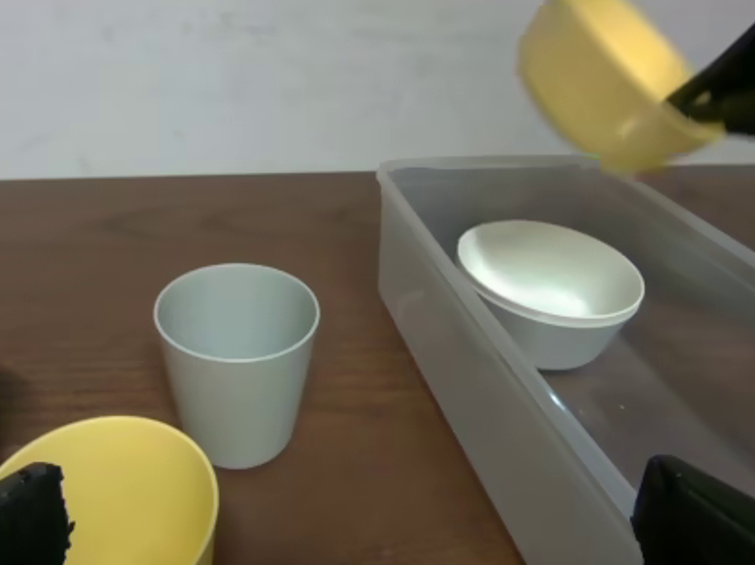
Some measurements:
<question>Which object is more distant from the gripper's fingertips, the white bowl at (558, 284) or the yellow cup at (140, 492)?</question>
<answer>white bowl</answer>
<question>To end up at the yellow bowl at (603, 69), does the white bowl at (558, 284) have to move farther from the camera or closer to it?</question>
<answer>closer</answer>
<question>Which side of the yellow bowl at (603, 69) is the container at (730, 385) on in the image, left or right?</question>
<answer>right</answer>
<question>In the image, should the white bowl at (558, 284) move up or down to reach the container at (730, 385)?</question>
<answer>down</answer>
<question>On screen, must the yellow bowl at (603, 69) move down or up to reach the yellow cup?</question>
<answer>down</answer>
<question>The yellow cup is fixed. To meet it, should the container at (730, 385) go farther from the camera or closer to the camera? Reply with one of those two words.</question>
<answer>closer</answer>
